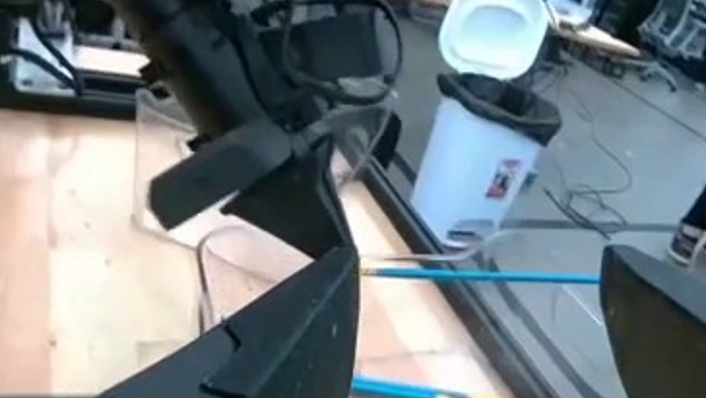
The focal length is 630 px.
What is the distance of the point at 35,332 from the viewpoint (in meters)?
0.41

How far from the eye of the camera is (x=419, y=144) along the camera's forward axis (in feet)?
9.69

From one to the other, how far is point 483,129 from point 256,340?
205.9cm

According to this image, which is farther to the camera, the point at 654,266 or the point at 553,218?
the point at 553,218

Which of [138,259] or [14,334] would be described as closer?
[14,334]

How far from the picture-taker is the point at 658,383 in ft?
0.27

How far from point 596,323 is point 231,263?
28.0 centimetres

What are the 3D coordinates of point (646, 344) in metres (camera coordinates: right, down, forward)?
(0.042, 0.021, 0.086)

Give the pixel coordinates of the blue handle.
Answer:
[472,274]

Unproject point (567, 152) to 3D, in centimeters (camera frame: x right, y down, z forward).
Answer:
(130.4, -28.2, 368.6)

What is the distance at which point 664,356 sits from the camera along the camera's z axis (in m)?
0.08

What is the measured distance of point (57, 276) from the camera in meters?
0.45

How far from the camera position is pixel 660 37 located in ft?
17.00

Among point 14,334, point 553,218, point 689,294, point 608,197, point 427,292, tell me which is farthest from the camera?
point 608,197

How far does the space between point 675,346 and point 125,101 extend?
0.66 meters

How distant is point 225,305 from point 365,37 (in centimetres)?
24.8

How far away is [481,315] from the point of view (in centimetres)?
51.5

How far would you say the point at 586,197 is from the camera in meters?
3.16
